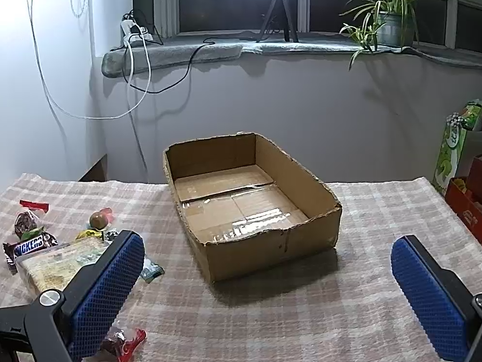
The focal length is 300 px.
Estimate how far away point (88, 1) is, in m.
0.687
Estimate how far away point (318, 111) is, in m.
0.831
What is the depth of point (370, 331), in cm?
22.9
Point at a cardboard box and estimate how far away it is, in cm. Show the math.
Position in the image: (251, 210)
Edge pixels: (180, 218), (315, 177)
Size in pixels = sqrt((315 - 180)^2 + (218 - 177)^2) = 141 px
Real size: about 19.1 cm
Distance = focal length * real size / size in pixels = 300 * 19.1 / 141 = 40.6 cm
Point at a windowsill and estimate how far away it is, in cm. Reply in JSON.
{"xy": [175, 52], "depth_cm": 76.4}
